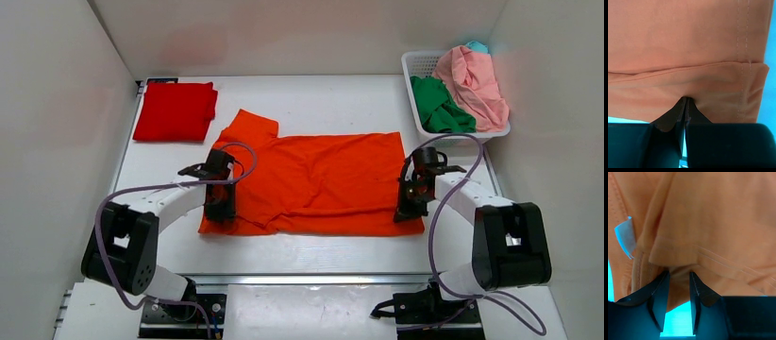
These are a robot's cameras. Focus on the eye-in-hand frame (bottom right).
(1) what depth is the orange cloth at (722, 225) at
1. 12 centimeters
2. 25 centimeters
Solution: 1
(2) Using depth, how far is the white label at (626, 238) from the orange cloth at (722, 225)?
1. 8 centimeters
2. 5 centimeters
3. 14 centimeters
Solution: 1
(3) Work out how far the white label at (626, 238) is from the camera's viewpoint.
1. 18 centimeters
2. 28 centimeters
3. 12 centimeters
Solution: 3
